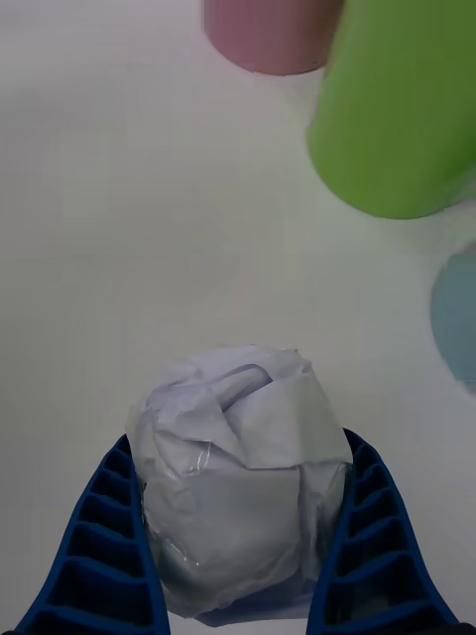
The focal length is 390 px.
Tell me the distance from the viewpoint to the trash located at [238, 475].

Estimated at 3.7 inches.

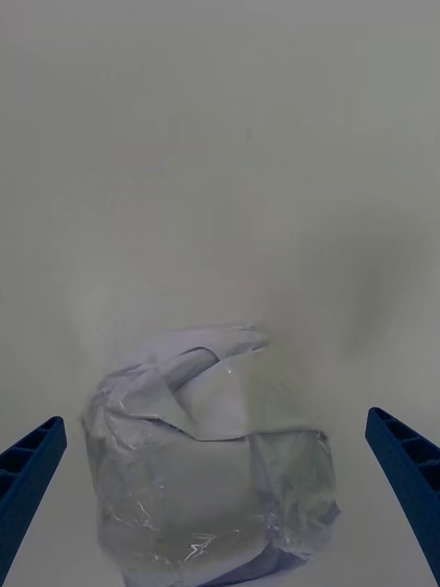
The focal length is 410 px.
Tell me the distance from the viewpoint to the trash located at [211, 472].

Estimated at 3.6 inches.

